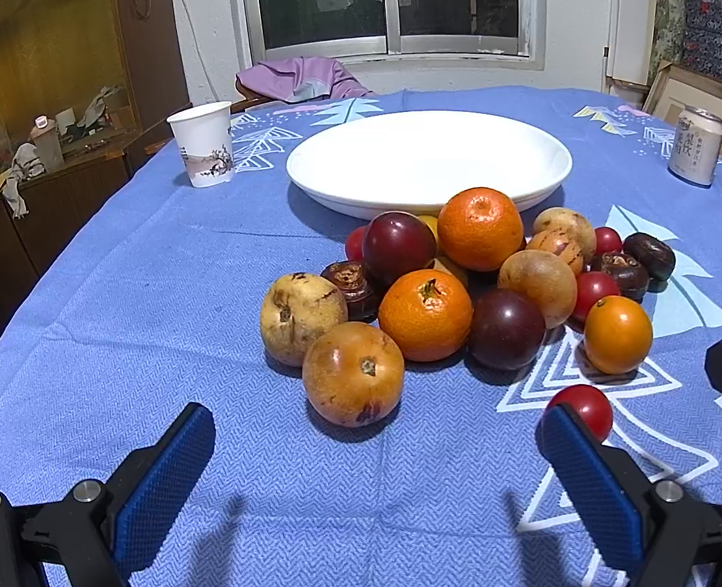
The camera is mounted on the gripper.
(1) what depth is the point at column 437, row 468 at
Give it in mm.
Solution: 152 millimeters, roughly.
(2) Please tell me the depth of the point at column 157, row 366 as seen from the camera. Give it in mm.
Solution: About 207 millimeters from the camera.
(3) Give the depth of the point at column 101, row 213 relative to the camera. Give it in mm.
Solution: Somewhere near 380 millimeters.
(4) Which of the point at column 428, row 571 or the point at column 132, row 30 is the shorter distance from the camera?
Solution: The point at column 428, row 571, it seems.
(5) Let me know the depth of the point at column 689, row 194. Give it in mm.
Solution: 328 millimeters.
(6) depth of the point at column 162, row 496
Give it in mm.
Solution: The depth is 74 millimeters.
